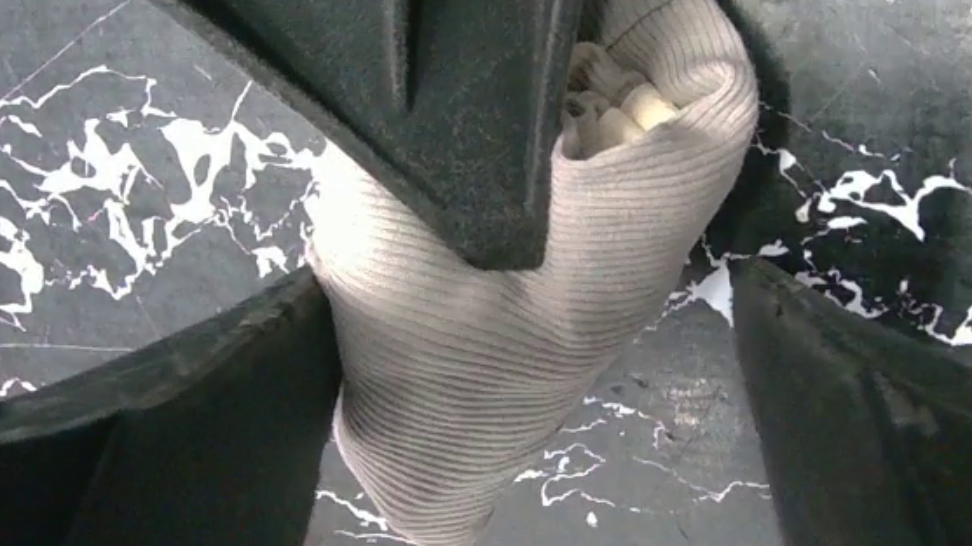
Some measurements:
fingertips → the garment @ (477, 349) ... 31 mm
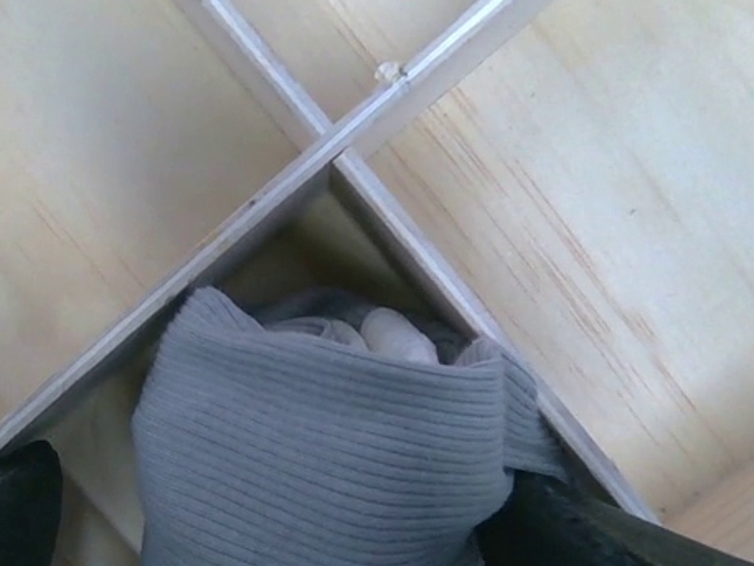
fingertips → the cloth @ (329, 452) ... 47 mm
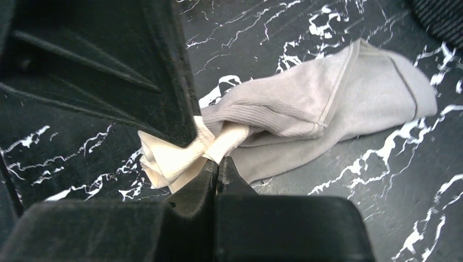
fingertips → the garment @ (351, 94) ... 131 mm
